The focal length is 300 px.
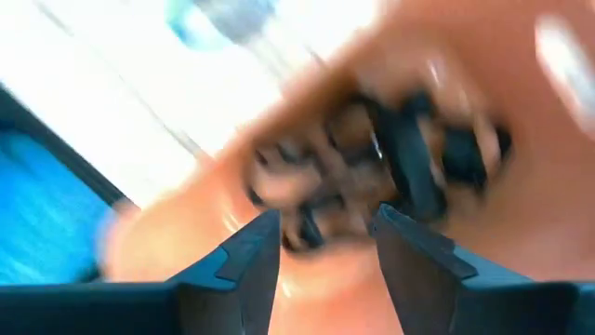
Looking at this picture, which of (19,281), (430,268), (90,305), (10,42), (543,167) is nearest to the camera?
(90,305)

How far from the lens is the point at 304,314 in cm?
27.0

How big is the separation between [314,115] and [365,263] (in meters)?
0.142

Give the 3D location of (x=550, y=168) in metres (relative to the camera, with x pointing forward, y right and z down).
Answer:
(0.239, 0.198, 0.001)

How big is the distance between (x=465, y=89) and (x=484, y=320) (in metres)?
0.223

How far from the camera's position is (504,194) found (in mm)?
244

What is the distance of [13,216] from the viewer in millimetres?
403

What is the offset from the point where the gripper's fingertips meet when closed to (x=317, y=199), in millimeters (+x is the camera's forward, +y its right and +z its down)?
(156, 2, 10)

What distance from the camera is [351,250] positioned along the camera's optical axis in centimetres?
27.4

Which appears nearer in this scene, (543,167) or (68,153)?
(543,167)

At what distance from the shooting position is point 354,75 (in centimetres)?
24.4

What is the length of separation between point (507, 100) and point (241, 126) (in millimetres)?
217

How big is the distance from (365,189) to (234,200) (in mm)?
120

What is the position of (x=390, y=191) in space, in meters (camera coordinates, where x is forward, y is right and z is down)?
(0.256, 0.074, 0.020)

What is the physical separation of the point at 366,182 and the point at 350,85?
3.24 inches

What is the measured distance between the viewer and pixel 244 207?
28.1 centimetres

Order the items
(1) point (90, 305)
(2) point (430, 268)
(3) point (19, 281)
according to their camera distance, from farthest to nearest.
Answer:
(3) point (19, 281) > (2) point (430, 268) > (1) point (90, 305)

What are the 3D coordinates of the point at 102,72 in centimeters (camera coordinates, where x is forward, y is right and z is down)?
(26.9, -18.1, -8.5)

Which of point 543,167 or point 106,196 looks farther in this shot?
point 106,196

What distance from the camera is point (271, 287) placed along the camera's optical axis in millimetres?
90

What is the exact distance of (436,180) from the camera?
0.788 ft

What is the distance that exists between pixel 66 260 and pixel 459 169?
554mm

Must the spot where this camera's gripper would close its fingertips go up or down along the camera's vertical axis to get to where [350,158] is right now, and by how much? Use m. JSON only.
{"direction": "up", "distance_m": 0.026}

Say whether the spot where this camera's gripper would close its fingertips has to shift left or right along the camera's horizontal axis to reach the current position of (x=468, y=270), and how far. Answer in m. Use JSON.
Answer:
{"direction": "right", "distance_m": 0.024}

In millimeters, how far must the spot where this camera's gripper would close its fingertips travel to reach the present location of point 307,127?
157

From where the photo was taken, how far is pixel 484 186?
0.242 meters
